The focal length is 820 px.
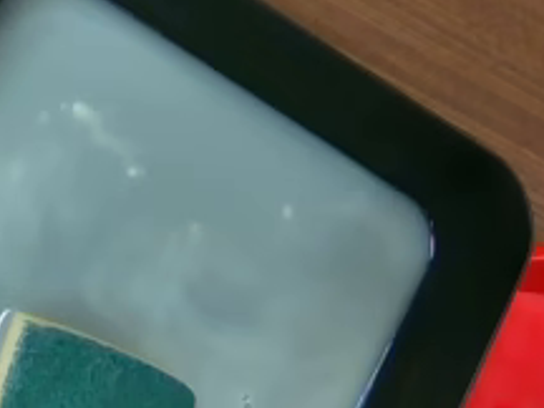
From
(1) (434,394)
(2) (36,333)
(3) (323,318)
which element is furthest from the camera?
(3) (323,318)

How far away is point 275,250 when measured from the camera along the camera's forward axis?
0.915ft

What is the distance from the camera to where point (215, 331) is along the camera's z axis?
0.873 ft

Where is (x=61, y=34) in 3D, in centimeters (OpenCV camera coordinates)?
(-6.9, -5.6, 26.3)

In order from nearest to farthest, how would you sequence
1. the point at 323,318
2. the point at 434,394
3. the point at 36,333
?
the point at 36,333
the point at 434,394
the point at 323,318

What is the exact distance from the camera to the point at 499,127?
1.069 feet

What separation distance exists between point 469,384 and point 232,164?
0.319 feet

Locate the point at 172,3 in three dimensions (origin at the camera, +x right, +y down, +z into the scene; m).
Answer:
(-0.032, -0.064, 0.262)

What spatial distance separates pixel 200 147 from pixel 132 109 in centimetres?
2.6

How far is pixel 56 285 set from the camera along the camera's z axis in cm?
24.9

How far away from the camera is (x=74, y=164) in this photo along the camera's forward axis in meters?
0.258

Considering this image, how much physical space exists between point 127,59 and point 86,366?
0.346ft

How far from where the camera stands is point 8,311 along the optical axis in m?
0.242

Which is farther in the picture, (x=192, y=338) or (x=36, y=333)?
(x=192, y=338)

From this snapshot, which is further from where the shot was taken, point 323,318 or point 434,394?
point 323,318

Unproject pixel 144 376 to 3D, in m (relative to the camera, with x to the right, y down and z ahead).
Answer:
(-0.036, 0.048, 0.227)

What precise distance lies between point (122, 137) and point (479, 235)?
0.387 ft

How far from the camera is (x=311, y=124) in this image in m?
0.287

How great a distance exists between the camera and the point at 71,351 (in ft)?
0.723

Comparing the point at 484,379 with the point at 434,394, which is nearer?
the point at 434,394

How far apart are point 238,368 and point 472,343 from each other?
2.74 inches

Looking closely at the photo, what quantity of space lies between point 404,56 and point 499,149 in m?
0.049

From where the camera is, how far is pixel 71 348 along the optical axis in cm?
22.1
